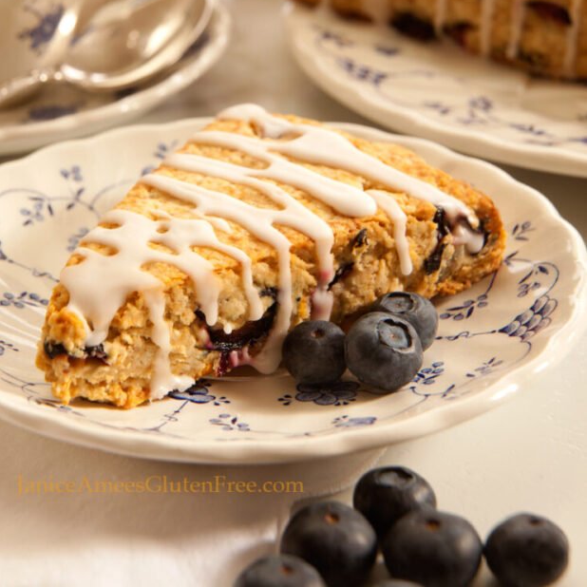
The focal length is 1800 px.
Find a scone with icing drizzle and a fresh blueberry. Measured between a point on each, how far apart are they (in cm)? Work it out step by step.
Scone with icing drizzle: at (254, 254), depth ≈ 37.1 cm
Fresh blueberry: at (390, 496), depth ≈ 33.1 cm
Offset in the image plane ≈ 4.8 cm
Depth offset = 37.1 - 33.1 = 4.0 cm
Straight-line distance = √(offset in the image plane² + depth offset²) = √(4.8² + 4.0²) = 6.2 cm
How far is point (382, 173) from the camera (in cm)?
39.7
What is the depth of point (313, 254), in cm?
37.7
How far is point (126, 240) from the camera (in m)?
0.372
